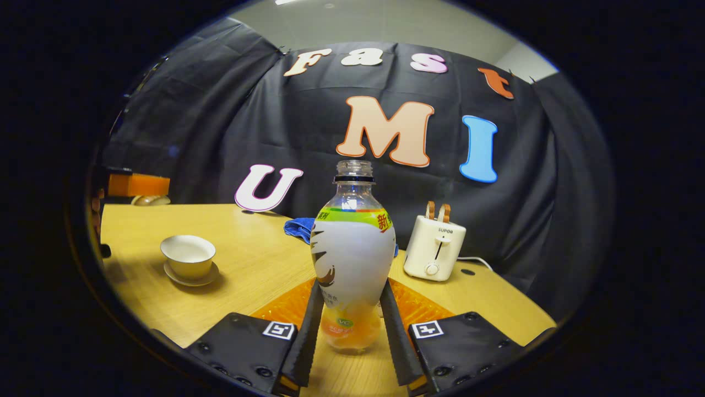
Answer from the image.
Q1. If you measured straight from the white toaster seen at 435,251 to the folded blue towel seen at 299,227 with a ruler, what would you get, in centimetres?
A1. The vector from the white toaster seen at 435,251 to the folded blue towel seen at 299,227 has a length of 42.2 centimetres.

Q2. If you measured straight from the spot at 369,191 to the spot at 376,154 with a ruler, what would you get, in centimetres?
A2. The vector from the spot at 369,191 to the spot at 376,154 has a length of 58.3 centimetres.

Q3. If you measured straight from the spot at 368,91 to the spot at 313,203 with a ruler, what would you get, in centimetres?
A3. The vector from the spot at 368,91 to the spot at 313,203 has a length of 66.6 centimetres.

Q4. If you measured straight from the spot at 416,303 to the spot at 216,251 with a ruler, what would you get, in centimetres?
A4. The vector from the spot at 416,303 to the spot at 216,251 has a length of 38.7 centimetres.

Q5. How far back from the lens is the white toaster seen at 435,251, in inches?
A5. Measured from the camera, the white toaster seen at 435,251 is 15.1 inches away.

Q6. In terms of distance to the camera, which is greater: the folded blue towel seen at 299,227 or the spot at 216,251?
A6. Between the folded blue towel seen at 299,227 and the spot at 216,251, the more distant from the lens is the folded blue towel seen at 299,227.

